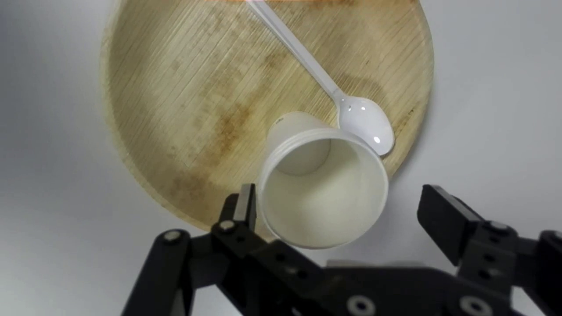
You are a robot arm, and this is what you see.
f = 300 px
Need depth of the white spoon located at (366,123) from the camera.
[a] 13 cm
[b] 26 cm
[b]
Less than 10 cm between the lens and the surface at (517,62)?
[a] No
[b] Yes
[a]
Is the tan plate located at (185,109) nearer to the camera than the surface at (471,281), or the other way round?
[a] the surface at (471,281)
[b] the tan plate located at (185,109)
[a]
I need the actual distance from the tan plate located at (185,109) to the white spoon located at (366,123), not the on-screen one.
[a] 15 cm
[b] 8 cm
[a]
Depth of the surface at (26,208) from the viewer?
[a] 144 cm
[b] 30 cm
[c] 66 cm
[b]
